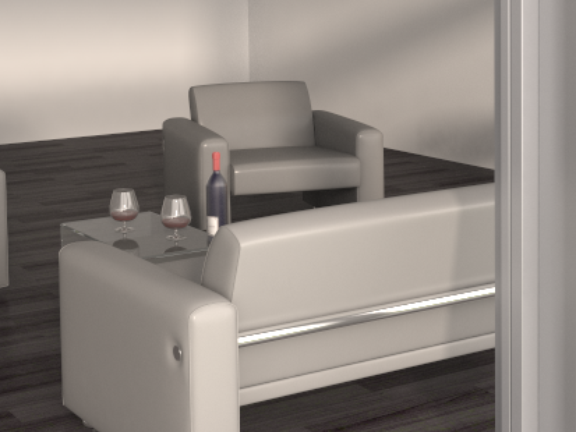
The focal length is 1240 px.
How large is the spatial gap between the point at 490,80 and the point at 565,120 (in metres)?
5.04

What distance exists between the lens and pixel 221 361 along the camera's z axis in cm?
316

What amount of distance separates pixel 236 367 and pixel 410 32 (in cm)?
570

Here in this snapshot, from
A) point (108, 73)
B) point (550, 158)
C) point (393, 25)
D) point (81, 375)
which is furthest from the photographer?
point (108, 73)

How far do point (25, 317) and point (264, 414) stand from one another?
4.58 feet

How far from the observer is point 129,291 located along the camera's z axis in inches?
132

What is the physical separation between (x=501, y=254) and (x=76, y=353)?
1302 millimetres

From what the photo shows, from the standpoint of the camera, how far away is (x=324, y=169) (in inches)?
236

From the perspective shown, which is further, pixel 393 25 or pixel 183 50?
pixel 183 50

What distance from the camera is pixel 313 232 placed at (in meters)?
3.27

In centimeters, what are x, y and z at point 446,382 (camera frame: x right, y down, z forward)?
(51, 53, 418)

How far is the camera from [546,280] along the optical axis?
3.16 metres

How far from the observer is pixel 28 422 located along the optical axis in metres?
3.82

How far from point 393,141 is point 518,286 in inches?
228

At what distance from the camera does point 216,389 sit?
3.17 metres

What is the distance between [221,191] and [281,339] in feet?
5.44

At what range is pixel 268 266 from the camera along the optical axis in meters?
3.24

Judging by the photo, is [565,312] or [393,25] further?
[393,25]

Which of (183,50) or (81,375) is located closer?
(81,375)

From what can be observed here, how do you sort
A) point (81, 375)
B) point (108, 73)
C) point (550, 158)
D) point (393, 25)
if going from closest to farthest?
point (550, 158)
point (81, 375)
point (393, 25)
point (108, 73)

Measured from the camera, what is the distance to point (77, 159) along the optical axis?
28.2ft

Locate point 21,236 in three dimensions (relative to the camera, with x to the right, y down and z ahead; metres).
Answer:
(-1.35, 0.10, 6.27)

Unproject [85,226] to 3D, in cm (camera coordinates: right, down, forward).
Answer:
(-79, 4, 486)
